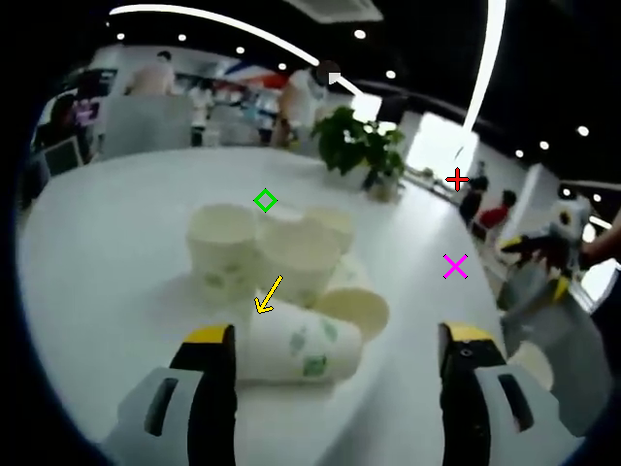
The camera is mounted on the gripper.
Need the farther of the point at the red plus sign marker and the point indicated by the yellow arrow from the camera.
The point at the red plus sign marker

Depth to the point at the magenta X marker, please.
46.6 centimetres

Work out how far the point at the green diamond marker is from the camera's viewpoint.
45.0 centimetres

